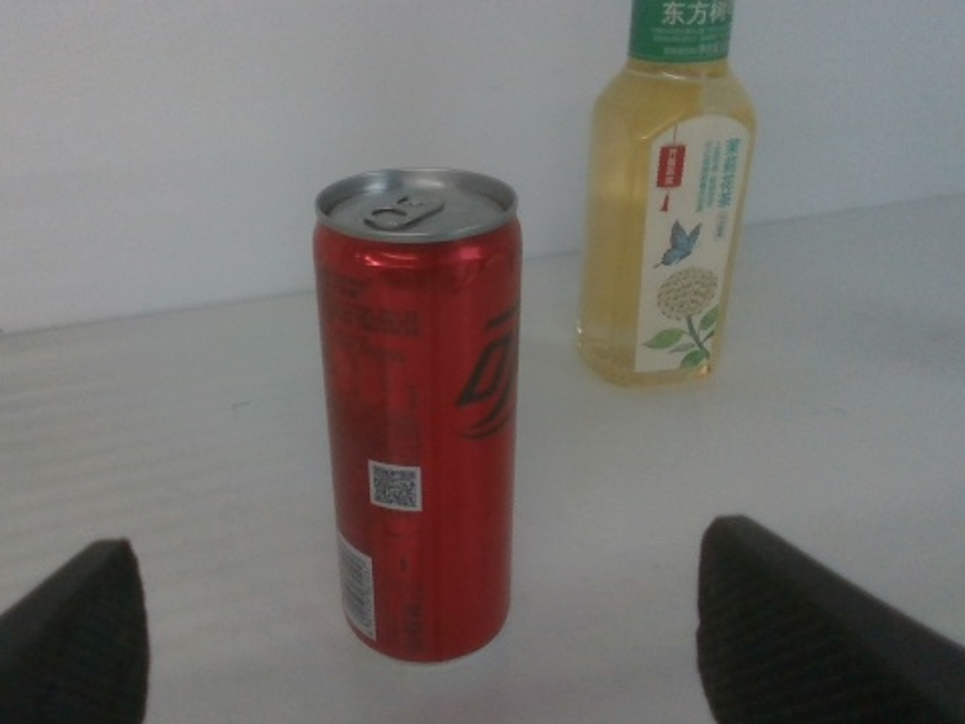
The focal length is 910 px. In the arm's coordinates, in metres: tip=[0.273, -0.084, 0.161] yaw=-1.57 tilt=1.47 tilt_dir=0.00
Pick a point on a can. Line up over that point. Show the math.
Can: pixel (415, 421)
Spot straight below the gripper: below the picture
Gap right in the picture ≈ 0.000 m
Gap up in the picture ≈ 0.108 m
Picture right, in the arm's axes = (cos(yaw), sin(yaw)) = (cos(-1.57), sin(-1.57)) = (0.001, -1.000)
Picture up, in the arm's axes = (-sin(yaw), cos(yaw)) = (1.000, 0.001)
Move = gap right × picture right + gap up × picture up = 0.000 × (0.001, -1.000) + 0.108 × (1.000, 0.001) = (0.108, 0.000) m
Goal = tip + move = (0.273, -0.084) + (0.108, 0.000) = (0.381, -0.084) m
Length of the move = √(0.108² + 0.000²) = 0.108 m
Lined up before moving (within 0.02 m)? 0.108 ≥ 0.02, so no
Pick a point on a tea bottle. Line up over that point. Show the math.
Tea bottle: pixel (670, 202)
Spot straight below the gripper: below the picture
Gap right in the picture ≈ 0.112 m
Gap up in the picture ≈ 0.284 m
Picture right, in the arm's axes = (cos(yaw), sin(yaw)) = (cos(-1.57), sin(-1.57)) = (0.001, -1.000)
Picture up, in the arm's axes = (-sin(yaw), cos(yaw)) = (1.000, 0.001)
Move = gap right × picture right + gap up × picture up = 0.112 × (0.001, -1.000) + 0.284 × (1.000, 0.001) = (0.284, -0.112) m
Goal = tip + move = (0.273, -0.084) + (0.284, -0.112) = (0.557, -0.196) m
Length of the move = √(0.284² + (-0.112)²) = 0.305 m
Lined up before moving (within 0.02 m)? 0.305 ≥ 0.02, so no
